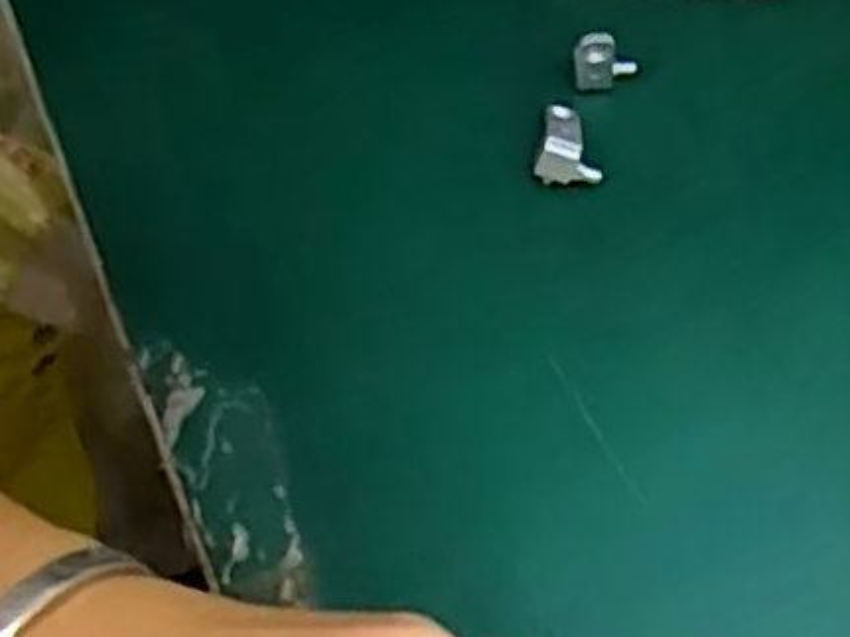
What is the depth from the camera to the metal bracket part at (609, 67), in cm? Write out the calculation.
Opposite edges: (572, 66), (638, 66)
Physical span across the line of sight: about 1.8 cm
Span in pixels = 638 - 572 = 66 px
Focal length: about 1200 px
Distance = focal length * physical span / span in pixels = 1200 * 1.8 / 66 = 32.7 cm
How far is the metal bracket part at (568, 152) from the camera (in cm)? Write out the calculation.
Opposite edges: (567, 105), (567, 188)
Physical span across the line of sight: about 2.2 cm
Span in pixels = 188 - 105 = 83 px
Distance = focal length * physical span / span in pixels = 1200 * 2.2 / 83 = 31.8 cm
